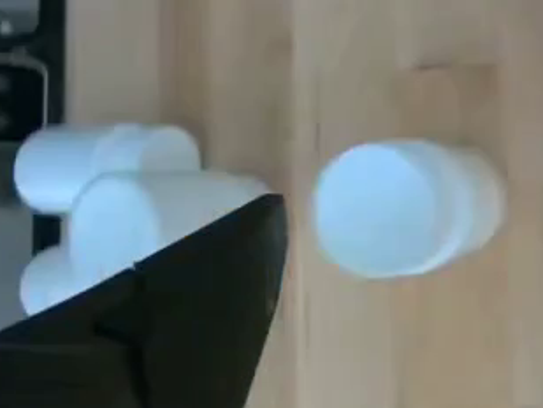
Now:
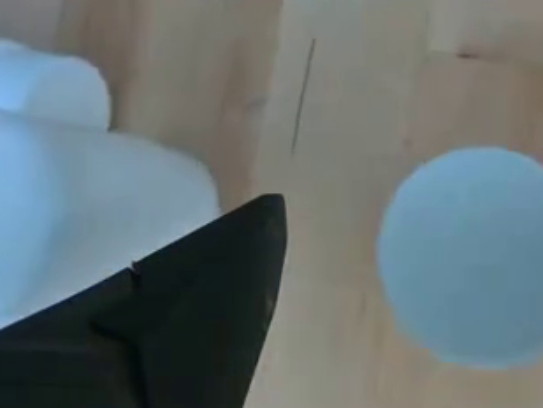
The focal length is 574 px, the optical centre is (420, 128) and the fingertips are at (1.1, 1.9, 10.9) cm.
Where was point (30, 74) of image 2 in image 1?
[143, 143]
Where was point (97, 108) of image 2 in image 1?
[189, 156]
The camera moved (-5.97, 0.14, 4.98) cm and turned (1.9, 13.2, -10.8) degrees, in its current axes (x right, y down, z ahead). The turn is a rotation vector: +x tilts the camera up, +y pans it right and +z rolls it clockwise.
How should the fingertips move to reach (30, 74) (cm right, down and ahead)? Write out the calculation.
Match in image 1: (143, 143)
Lens distortion: small
Corrected for the turn = (143, 143) rotated by (-1.9, -13.2, 10.8) degrees = (-43, 92)
Disparity in x = -43 − 30 = -73 px
Pixels from centre = -43 − 420 = -463 px
Depth = (focal length × move right − pixels from centre × move ahead) ÷ disparity = (574 × (-5.97) − (-463) × 4.98) ÷ (-73) = (-3426.78 − (-2305.74)) ÷ (-73) = -1121.04 ÷ (-73) = 15.4 cm
Right of the camera = (x − centre x) × depth ÷ focal length = (30 − 420) × 15.4 ÷ 574 = -10.5 cm
Down from the camera = (y − centre y) × depth ÷ focal length = (74 − 128) × 15.4 ÷ 574 = -1.4 cm
From the fingertips = (right, down, depth) − fingertips = (-10.5, -1.4, 15.4) − (1.1, 1.9, 10.9) = (-11.6, -3.3, 4.5) cm
Would the fingertips close on that exact spot? no
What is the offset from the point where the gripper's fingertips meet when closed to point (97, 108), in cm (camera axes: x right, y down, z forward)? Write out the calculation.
Match in image 1: (189, 156)
Lens distortion: small
Corrected for the turn = (189, 156) rotated by (-1.9, -13.2, 10.8) degrees = (13, 117)
Disparity in x = 13 − 97 = -84 px
Pixels from centre = 13 − 420 = -407 px
Depth = (focal length × move right − pixels from centre × move ahead) ÷ disparity = (574 × (-5.97) − (-407) × 4.98) ÷ (-84) = (-3426.78 − (-2026.86)) ÷ (-84) = -1399.92 ÷ (-84) = 16.7 cm
Right of the camera = (x − centre x) × depth ÷ focal length = (97 − 420) × 16.7 ÷ 574 = -9.4 cm
Down from the camera = (y − centre y) × depth ÷ focal length = (108 − 128) × 16.7 ÷ 574 = -0.6 cm
From the fingertips = (right, down, depth) − fingertips = (-9.4, -0.6, 16.7) − (1.1, 1.9, 10.9) = (-10.5, -2.5, 5.8) cm
Would the fingertips close on that exact spot? no
